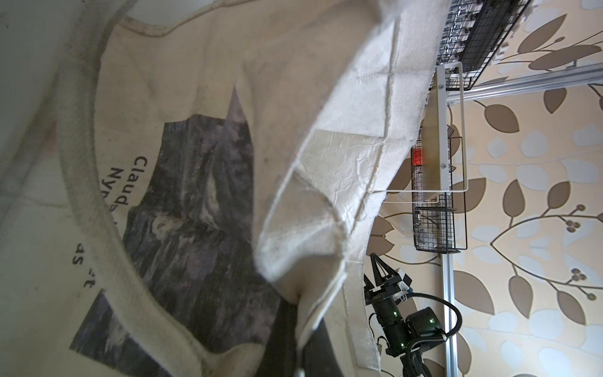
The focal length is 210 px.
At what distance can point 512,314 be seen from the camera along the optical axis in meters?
0.64

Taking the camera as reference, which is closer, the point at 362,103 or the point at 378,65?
the point at 378,65

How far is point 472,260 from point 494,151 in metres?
0.34

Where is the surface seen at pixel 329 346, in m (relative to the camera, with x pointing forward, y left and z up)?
(0.066, -0.011, -0.045)

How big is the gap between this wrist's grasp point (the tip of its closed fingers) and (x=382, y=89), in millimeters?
161

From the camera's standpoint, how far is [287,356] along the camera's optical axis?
2.39 inches

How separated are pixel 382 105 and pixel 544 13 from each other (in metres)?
0.63

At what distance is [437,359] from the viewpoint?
697 mm

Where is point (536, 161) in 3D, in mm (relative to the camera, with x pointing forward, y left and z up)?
(655, -748, 84)

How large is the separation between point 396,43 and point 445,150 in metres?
0.26

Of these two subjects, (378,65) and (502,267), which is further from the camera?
(502,267)

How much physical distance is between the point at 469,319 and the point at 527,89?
711mm

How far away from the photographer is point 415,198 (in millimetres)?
706

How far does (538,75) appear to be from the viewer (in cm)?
64.6

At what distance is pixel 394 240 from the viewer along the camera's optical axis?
2.539ft

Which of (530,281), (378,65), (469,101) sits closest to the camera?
(378,65)

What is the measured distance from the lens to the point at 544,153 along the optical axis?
0.65 metres

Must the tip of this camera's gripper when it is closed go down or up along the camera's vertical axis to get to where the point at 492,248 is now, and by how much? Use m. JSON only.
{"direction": "down", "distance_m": 0.121}

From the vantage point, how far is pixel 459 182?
0.72 meters

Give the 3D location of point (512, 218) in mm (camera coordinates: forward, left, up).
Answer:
(662, -682, -81)

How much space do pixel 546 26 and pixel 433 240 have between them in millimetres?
568

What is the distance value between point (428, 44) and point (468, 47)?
0.892ft

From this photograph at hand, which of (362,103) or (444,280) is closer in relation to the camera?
(362,103)

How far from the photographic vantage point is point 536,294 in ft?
2.04

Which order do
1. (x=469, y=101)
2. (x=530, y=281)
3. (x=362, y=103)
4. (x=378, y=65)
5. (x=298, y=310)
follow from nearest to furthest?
(x=298, y=310) → (x=378, y=65) → (x=362, y=103) → (x=530, y=281) → (x=469, y=101)

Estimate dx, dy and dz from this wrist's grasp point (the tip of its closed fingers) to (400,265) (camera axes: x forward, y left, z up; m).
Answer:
(0.667, -0.380, -0.200)
